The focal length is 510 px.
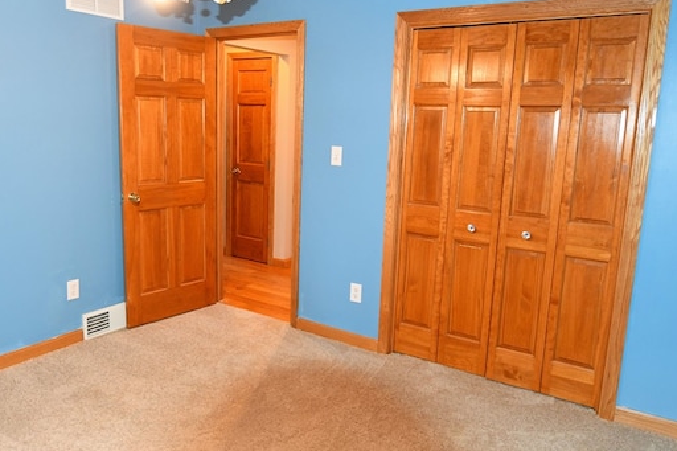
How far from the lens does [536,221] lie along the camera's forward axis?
2.82m

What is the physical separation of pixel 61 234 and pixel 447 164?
2.37 meters

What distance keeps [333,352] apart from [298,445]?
3.28 feet

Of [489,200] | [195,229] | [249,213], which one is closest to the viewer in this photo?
[489,200]

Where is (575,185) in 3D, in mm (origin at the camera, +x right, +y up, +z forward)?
(1218, 205, 2702)

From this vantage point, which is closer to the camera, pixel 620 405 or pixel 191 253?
pixel 620 405

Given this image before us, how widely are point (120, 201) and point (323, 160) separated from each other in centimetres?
139

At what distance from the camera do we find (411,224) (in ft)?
10.4

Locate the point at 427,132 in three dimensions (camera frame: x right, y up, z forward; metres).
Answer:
(0.53, 0.55, 3.05)

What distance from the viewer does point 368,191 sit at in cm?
326

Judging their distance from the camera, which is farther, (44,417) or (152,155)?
(152,155)

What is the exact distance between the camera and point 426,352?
3.25 m

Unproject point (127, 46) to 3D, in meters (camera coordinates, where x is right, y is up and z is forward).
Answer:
(-1.34, 1.13, 3.16)

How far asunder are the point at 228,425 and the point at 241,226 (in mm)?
3208

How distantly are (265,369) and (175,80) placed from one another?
203 cm

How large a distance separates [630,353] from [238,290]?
9.70 feet

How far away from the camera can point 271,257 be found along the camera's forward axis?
17.4 ft

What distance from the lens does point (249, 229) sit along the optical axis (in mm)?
5436

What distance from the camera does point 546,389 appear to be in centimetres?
291

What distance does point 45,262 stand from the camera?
3.00 metres

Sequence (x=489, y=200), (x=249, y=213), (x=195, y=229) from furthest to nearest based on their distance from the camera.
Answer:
(x=249, y=213)
(x=195, y=229)
(x=489, y=200)

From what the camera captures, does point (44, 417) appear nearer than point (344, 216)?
Yes

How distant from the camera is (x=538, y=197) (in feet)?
9.20
